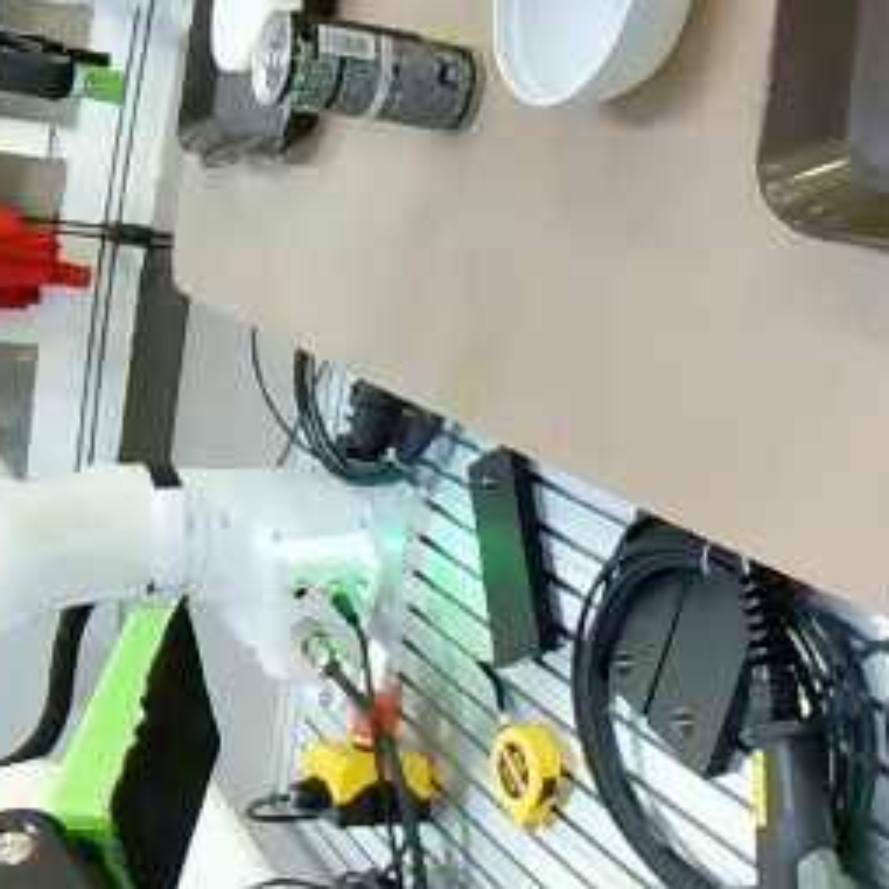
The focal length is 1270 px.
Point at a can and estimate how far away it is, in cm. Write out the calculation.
Position in the image: (348, 71)
Opposite edges: (258, 55), (476, 91)
Size in pixels = √((476 - 258)² + (91 - 55)²) = 221 px
True size ≈ 11.8 cm
Distance = focal length × true size / size in pixels = 1270 × 11.8 / 221 = 67.8 cm
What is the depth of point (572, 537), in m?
0.825
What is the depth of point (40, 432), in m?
3.971
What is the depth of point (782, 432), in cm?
46.0
